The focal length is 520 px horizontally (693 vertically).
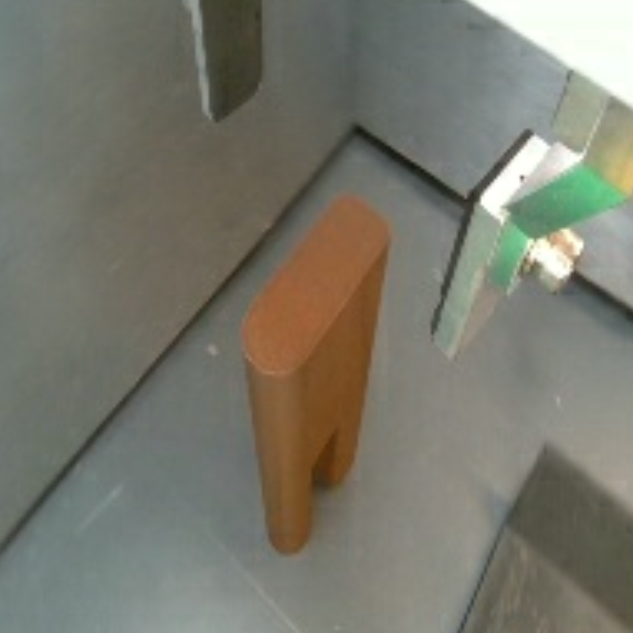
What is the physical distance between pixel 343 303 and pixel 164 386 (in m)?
0.19

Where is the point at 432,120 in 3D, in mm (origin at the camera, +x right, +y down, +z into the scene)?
(88, -112, 394)

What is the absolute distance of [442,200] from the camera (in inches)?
15.65

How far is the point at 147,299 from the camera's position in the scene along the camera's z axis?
31.8 centimetres

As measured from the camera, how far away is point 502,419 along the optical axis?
12.65 inches

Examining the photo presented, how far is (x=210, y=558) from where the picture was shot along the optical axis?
0.924 ft

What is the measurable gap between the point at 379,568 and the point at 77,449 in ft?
0.58

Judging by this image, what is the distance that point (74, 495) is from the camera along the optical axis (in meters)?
0.29

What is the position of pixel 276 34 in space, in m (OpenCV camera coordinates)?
(-0.029, -0.152, 0.369)

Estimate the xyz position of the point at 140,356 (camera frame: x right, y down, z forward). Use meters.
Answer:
(-0.108, 0.018, 0.316)

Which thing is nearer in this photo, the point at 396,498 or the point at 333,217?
the point at 333,217

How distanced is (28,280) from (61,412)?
0.193ft

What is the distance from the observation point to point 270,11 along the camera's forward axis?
365 mm

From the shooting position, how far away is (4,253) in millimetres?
269

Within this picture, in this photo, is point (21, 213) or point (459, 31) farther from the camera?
point (459, 31)

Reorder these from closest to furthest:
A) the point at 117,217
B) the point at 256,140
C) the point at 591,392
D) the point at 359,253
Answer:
1. the point at 359,253
2. the point at 117,217
3. the point at 591,392
4. the point at 256,140

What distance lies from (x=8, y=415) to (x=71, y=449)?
0.04 meters

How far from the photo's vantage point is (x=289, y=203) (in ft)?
1.25

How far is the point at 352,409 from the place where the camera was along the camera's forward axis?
0.25 m

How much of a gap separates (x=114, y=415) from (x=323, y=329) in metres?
0.20

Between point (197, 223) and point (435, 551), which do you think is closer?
point (435, 551)

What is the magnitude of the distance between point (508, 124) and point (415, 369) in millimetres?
153

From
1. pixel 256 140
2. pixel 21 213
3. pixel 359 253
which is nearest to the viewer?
pixel 359 253
